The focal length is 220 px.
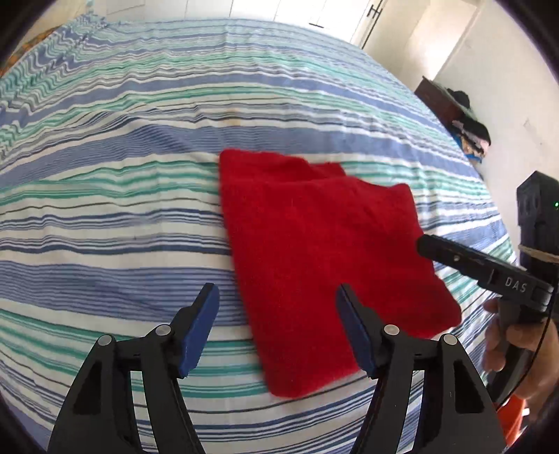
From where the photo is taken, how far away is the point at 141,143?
8.67 inches

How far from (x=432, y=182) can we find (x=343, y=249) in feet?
0.925

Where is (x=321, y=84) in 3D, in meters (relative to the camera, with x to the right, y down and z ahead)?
(0.100, -0.323, 0.393)

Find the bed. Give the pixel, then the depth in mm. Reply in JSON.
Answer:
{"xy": [139, 139], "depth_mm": 221}

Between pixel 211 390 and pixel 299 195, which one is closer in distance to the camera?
pixel 211 390

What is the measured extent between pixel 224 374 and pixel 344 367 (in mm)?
94

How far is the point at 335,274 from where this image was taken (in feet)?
0.572

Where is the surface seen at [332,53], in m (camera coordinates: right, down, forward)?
(0.219, -0.691, 0.614)

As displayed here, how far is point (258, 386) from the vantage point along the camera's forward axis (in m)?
0.132

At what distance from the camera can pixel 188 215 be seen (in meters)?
0.193

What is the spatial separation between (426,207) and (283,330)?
282mm

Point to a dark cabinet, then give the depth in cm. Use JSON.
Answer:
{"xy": [440, 101], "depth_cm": 110.1}

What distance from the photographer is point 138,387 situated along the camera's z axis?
0.353 ft

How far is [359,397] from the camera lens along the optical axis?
13.5 cm

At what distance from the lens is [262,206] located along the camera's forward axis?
0.640 ft

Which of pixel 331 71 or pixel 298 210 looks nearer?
pixel 298 210

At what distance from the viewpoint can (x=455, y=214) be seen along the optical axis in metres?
0.295

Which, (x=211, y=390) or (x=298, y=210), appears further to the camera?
(x=298, y=210)

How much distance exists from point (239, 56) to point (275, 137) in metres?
0.356
